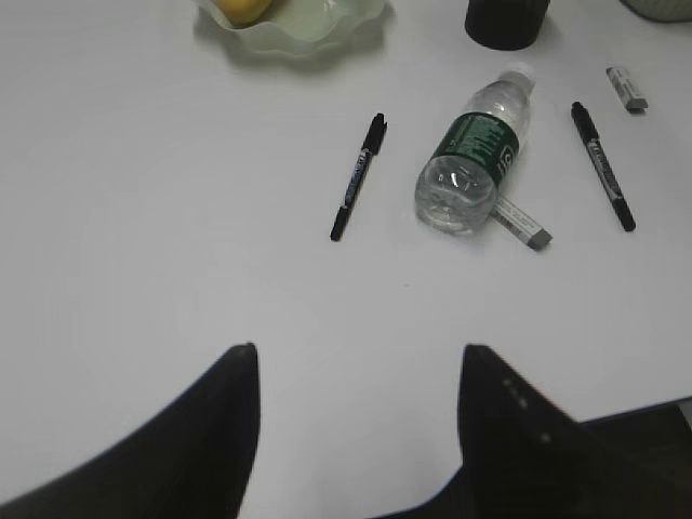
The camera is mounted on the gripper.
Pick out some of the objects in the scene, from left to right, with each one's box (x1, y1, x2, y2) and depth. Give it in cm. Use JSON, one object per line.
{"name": "pale green bowl", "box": [194, 0, 385, 54], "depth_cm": 56.9}
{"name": "black marker pen", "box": [330, 114, 387, 241], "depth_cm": 46.3}
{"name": "clear plastic bottle", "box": [415, 63, 535, 235], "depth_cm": 38.9}
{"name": "black cylindrical cup", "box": [465, 0, 550, 50], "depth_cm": 53.4}
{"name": "gray and white eraser", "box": [491, 196, 553, 251], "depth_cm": 41.5}
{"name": "black marker pen", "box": [571, 102, 636, 231], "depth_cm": 48.6}
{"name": "gray and white eraser", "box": [607, 67, 649, 112], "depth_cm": 49.8}

